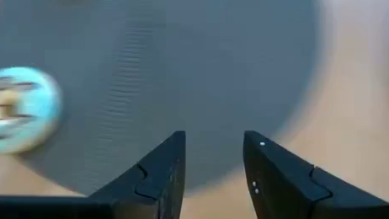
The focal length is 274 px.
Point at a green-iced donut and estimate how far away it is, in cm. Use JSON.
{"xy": [13, 107], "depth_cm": 23.7}
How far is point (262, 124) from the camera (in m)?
0.24
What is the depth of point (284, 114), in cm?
24.3
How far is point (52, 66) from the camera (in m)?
0.28
